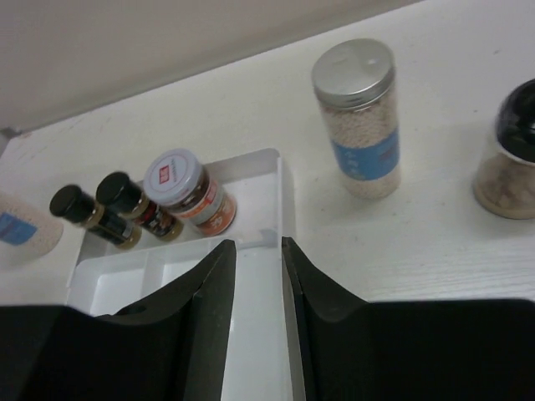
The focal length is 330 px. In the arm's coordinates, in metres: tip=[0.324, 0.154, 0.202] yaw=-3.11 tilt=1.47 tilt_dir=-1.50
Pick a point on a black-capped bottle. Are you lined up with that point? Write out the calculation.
Black-capped bottle: pixel (511, 159)
Spot straight below the gripper: (340, 330)
Error right in the picture ≈ 0.149 m
Error up in the picture ≈ 0.082 m
Picture right, in the arm's axes = (cos(yaw), sin(yaw)) = (cos(-3.11), sin(-3.11)) = (-1.000, -0.032)
Picture up, in the arm's axes = (-sin(yaw), cos(yaw)) = (0.032, -1.000)
Move = error right · picture right + error up · picture up = 0.149 · (-1.000, -0.032) + 0.082 · (0.032, -1.000) = (-0.146, -0.087) m
Goal = tip + move = (0.324, 0.154) + (-0.146, -0.087) = (0.178, 0.067) m
Length of the move = √((-0.146)² + (-0.087)²) = 0.170 m
Lined up (within 0.02 m)? 0.170 ≥ 0.02, so no
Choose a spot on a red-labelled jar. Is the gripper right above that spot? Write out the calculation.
Red-labelled jar: pixel (191, 197)
Spot straight below the gripper: (340, 330)
Error right in the picture ≈ -0.114 m
Error up in the picture ≈ 0.118 m
Picture right, in the arm's axes = (cos(yaw), sin(yaw)) = (cos(-3.11), sin(-3.11)) = (-1.000, -0.032)
Picture up, in the arm's axes = (-sin(yaw), cos(yaw)) = (0.032, -1.000)
Move = error right · picture right + error up · picture up = -0.114 · (-1.000, -0.032) + 0.118 · (0.032, -1.000) = (0.118, -0.114) m
Goal = tip + move = (0.324, 0.154) + (0.118, -0.114) = (0.442, 0.040) m
Length of the move = √(0.118² + (-0.114)²) = 0.164 m
Lined up (within 0.02 m)? 0.164 ≥ 0.02, so no
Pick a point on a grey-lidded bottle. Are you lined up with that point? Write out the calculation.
Grey-lidded bottle: pixel (362, 116)
Spot straight below the gripper: (340, 330)
Error right in the picture ≈ 0.058 m
Error up in the picture ≈ 0.117 m
Picture right, in the arm's axes = (cos(yaw), sin(yaw)) = (cos(-3.11), sin(-3.11)) = (-1.000, -0.032)
Picture up, in the arm's axes = (-sin(yaw), cos(yaw)) = (0.032, -1.000)
Move = error right · picture right + error up · picture up = 0.058 · (-1.000, -0.032) + 0.117 · (0.032, -1.000) = (-0.054, -0.119) m
Goal = tip + move = (0.324, 0.154) + (-0.054, -0.119) = (0.270, 0.035) m
Length of the move = √((-0.054)² + (-0.119)²) = 0.131 m
Lined up (within 0.02 m)? 0.131 ≥ 0.02, so no
